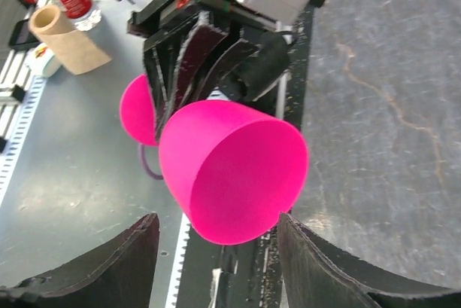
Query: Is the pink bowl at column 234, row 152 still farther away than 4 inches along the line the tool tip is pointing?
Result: No
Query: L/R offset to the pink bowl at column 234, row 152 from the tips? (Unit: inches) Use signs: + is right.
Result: +0.4
